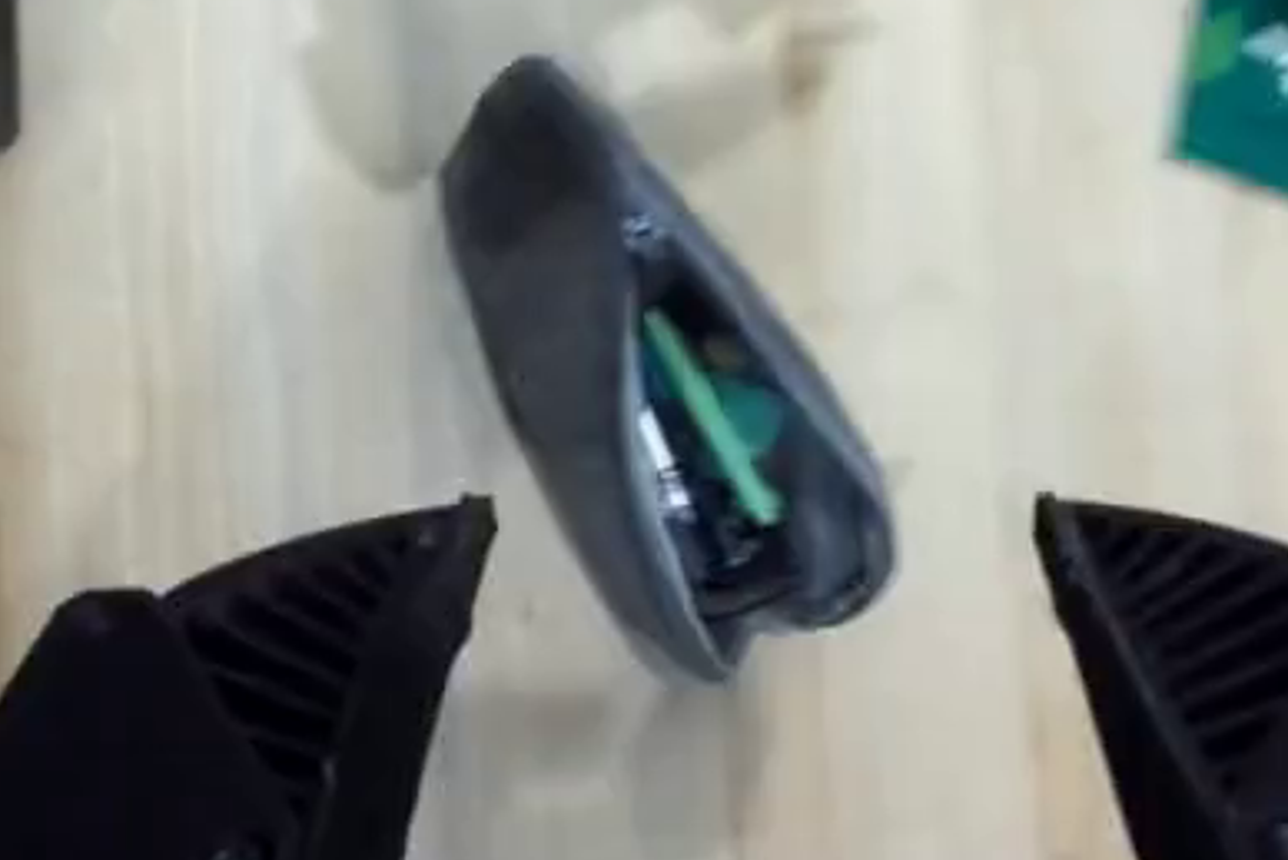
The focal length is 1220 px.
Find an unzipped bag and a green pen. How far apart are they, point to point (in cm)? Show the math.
Unzipped bag: at (546, 224), depth ≈ 41.6 cm
Green pen: at (722, 420), depth ≈ 45.9 cm
Gap in the image plane ≈ 9.0 cm
Depth gap = 45.9 − 41.6 = 4.3 cm
Distance = √(gap in the image plane² + depth gap²) = √(9.0² + 4.3²) = 10.0 cm
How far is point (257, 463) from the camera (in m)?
0.443
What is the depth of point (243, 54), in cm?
45.4
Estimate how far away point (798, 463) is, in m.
0.458
